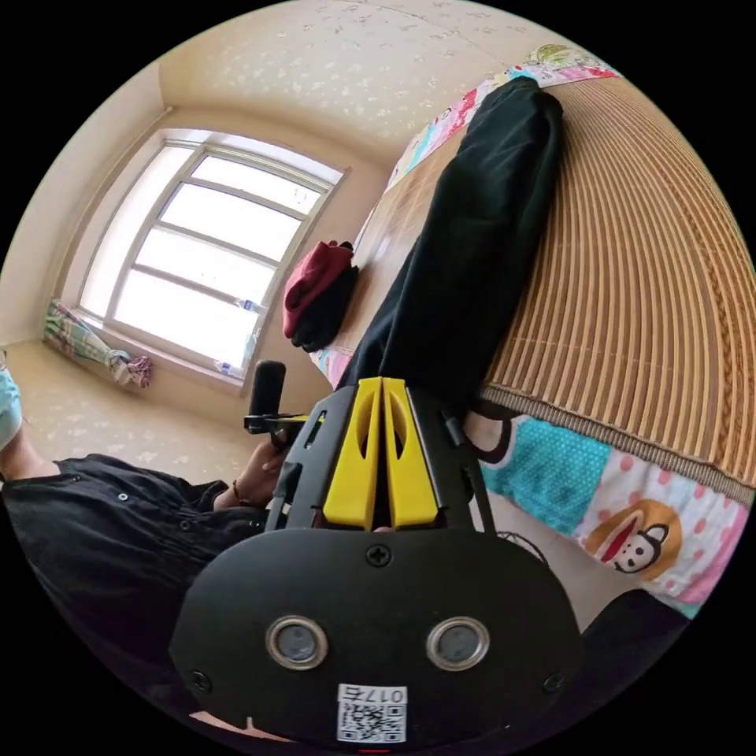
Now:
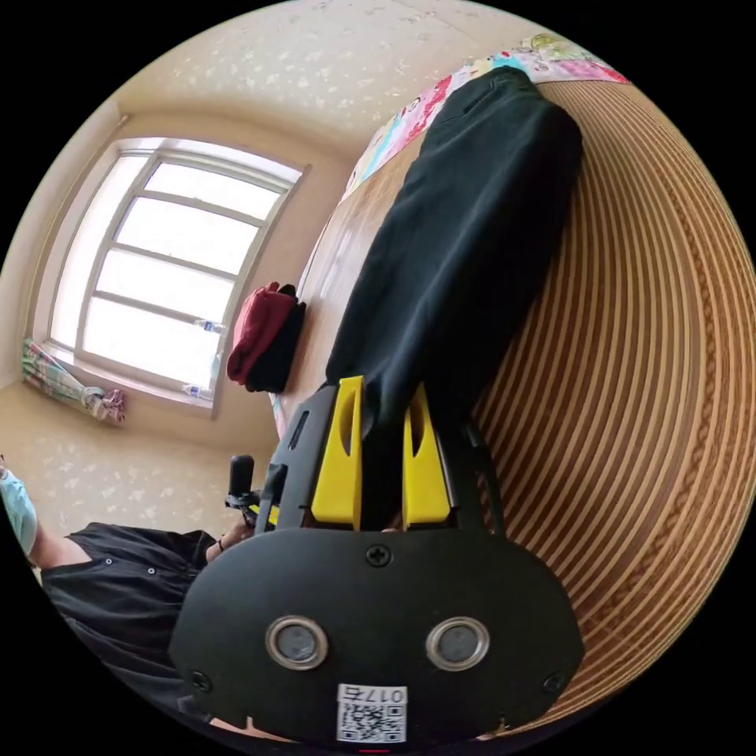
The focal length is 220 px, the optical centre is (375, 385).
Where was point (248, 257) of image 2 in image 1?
[291, 246]
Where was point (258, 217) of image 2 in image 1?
[301, 212]
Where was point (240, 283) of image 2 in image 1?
[282, 268]
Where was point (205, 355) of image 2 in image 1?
[241, 334]
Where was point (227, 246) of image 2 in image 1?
[270, 235]
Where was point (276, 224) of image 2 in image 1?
[318, 218]
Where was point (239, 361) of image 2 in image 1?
[296, 298]
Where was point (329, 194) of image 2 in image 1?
[368, 194]
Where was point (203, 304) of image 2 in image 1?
[243, 286]
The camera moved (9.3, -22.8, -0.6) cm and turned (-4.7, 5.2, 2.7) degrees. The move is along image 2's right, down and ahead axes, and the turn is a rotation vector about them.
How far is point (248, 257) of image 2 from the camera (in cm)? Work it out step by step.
Same point in image 1: (291, 246)
Lens distortion: too large to triangulate
Depth by eye ≈ 130.4 cm
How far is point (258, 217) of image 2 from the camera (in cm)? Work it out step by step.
Same point in image 1: (301, 212)
Lens distortion: too large to triangulate
Depth by eye ≈ 128.9 cm
